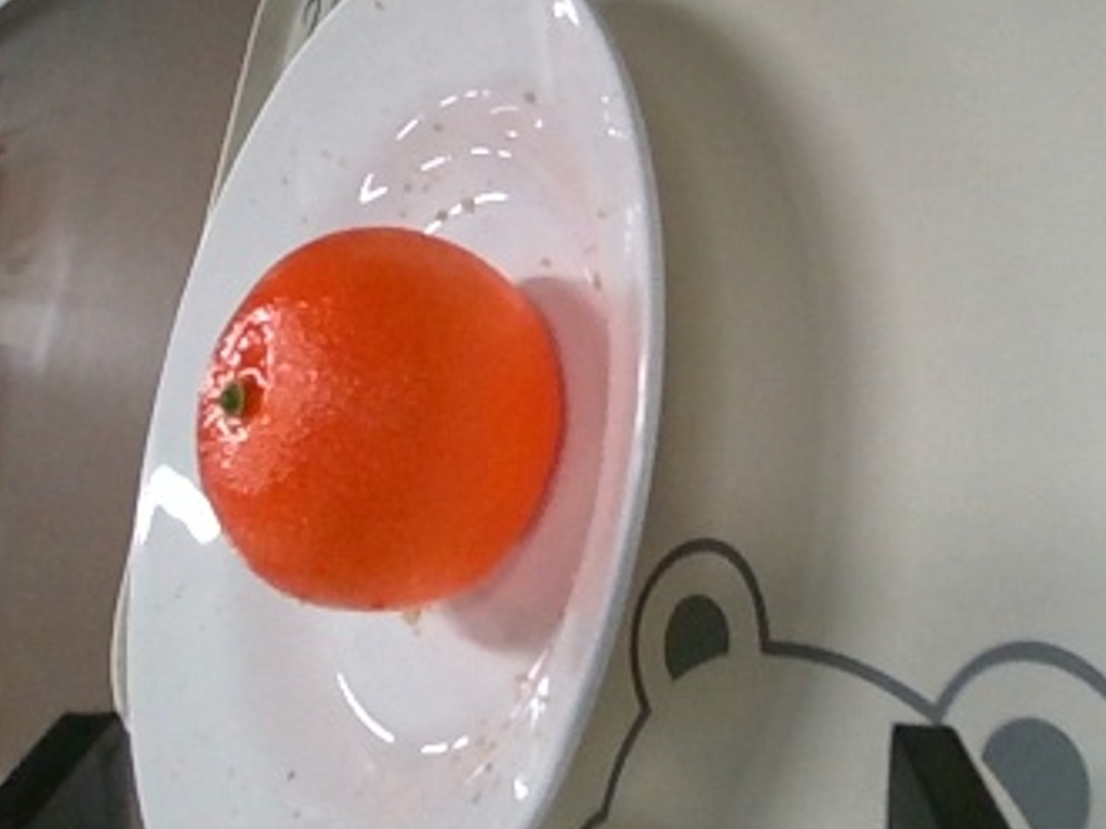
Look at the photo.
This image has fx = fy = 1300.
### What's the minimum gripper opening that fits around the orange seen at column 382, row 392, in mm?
68 millimetres

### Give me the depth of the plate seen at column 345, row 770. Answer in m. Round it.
0.29 metres

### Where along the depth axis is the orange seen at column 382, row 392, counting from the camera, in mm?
225 millimetres

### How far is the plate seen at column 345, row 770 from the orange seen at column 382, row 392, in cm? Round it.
12 centimetres

